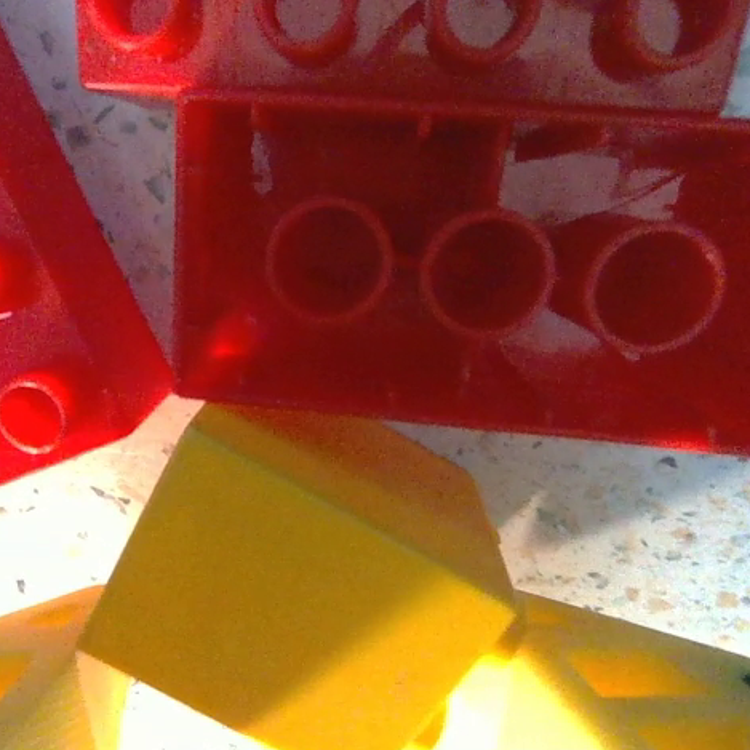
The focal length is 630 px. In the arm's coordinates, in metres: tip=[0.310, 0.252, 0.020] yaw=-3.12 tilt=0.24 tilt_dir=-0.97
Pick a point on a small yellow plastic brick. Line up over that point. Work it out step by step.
Small yellow plastic brick: pixel (296, 602)
Spot straight below the gripper: (291, 616)
Offset right in the picture ≈ 0.004 m
Offset up in the picture ≈ 0.019 m
Picture right, in the arm's axes = (cos(yaw), sin(yaw)) = (cos(-3.12), sin(-3.12)) = (-1.000, -0.022)
Picture up, in the arm's axes = (-sin(yaw), cos(yaw)) = (0.022, -1.000)
Move = offset right * picture right + offset up * picture up = 0.004 * (-1.000, -0.022) + 0.019 * (0.022, -1.000) = (-0.004, -0.019) m
New position = tip + move = (0.310, 0.252) + (-0.004, -0.019) = (0.306, 0.233) m
Length of the move = sqrt((-0.004)^2 + (-0.019)^2) = 0.019 m
Lined up to begin with (within 0.02 m)? 0.019 < 0.02, so yes
